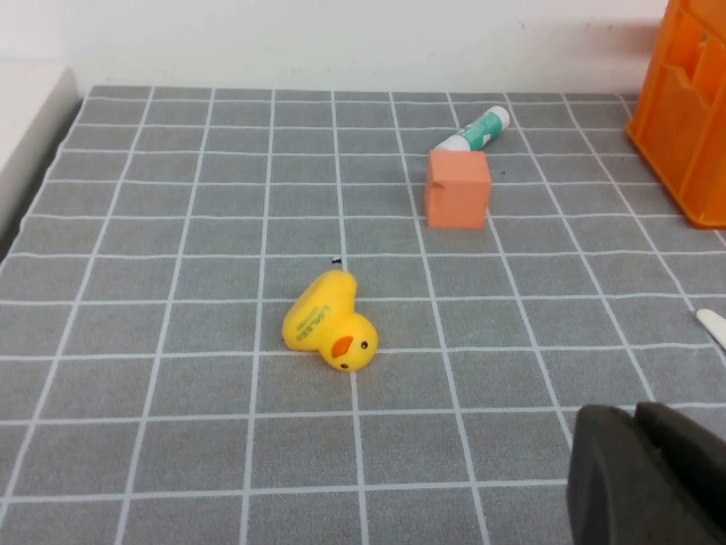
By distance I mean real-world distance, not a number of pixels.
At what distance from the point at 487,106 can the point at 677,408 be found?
12.68 inches

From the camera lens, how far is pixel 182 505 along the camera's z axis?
28.7cm

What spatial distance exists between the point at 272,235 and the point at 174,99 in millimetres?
202

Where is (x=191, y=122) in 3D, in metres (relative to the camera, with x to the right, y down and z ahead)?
(-0.130, -0.124, 0.535)

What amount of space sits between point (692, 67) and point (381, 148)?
0.22 m

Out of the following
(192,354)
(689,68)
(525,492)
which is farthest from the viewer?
(689,68)

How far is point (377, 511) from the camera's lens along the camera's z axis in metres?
0.29

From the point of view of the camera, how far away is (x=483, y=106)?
0.58 meters

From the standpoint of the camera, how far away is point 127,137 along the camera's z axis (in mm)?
511

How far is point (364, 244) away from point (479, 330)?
0.10m

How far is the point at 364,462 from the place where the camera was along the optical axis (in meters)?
0.31

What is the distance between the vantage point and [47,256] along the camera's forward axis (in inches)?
15.91

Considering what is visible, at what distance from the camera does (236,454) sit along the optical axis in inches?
12.08

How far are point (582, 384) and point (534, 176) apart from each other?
198 mm

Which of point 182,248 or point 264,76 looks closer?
point 182,248

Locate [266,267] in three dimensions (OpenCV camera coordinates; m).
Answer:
(-0.055, -0.008, 0.406)

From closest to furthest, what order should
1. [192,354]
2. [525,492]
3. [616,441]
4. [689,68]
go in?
1. [616,441]
2. [525,492]
3. [192,354]
4. [689,68]

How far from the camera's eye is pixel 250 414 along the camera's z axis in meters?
0.32

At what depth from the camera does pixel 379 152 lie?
0.52 meters

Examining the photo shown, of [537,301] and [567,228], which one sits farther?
[567,228]

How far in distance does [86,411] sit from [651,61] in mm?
448

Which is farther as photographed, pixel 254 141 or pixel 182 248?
pixel 254 141

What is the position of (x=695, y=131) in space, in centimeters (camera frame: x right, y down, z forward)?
(22.0, -9.8, 45.1)
